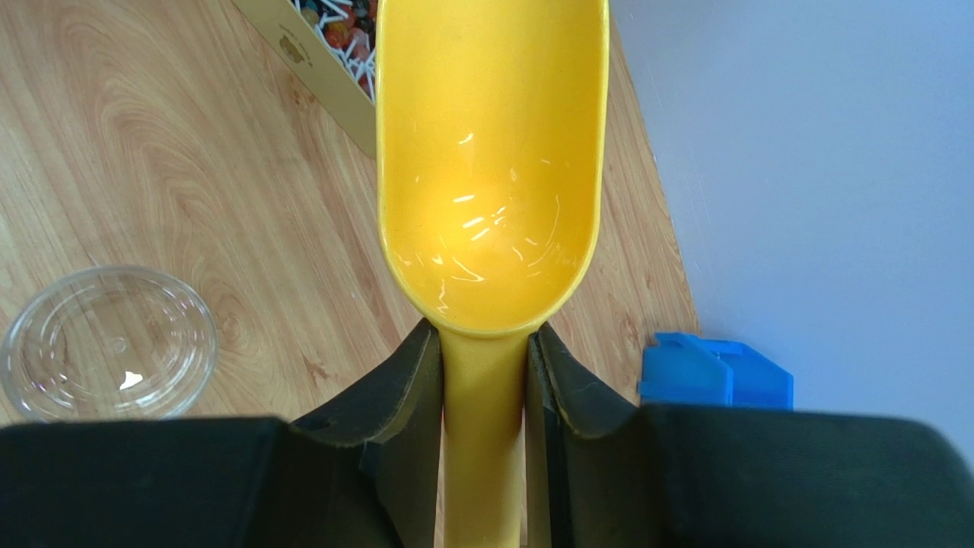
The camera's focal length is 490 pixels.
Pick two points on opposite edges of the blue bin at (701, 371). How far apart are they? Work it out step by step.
True size ≈ 17.7 cm
Edge pixels: (643, 366), (791, 374)
Size in the image = √((791 - 643)² + (374 - 366)²) = 148 px
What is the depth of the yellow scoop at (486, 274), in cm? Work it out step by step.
True size ≈ 5.0 cm
Edge pixels: (393, 274), (583, 274)
Size in the image = 583 - 393 = 190 px
Distance = focal length · true size / size in the image = 490 · 5.0 / 190 = 12.9 cm
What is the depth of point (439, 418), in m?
0.117
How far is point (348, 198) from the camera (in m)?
0.368
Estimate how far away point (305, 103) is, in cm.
35.3
